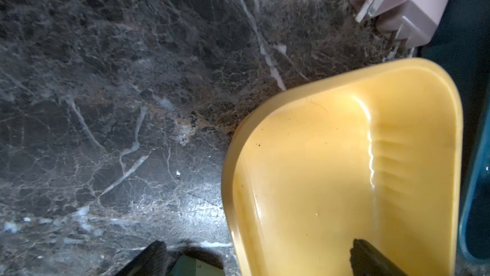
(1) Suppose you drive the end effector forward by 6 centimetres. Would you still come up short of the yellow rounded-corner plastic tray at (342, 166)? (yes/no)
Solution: yes
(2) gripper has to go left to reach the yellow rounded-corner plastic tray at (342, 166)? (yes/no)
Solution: no
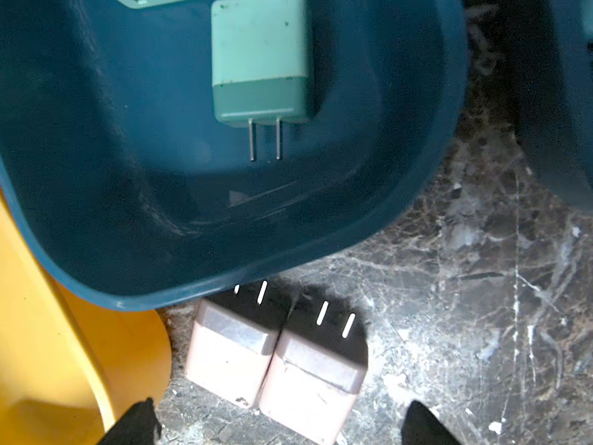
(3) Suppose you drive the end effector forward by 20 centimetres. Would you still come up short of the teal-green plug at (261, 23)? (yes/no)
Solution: no
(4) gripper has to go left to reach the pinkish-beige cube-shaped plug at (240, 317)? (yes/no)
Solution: yes
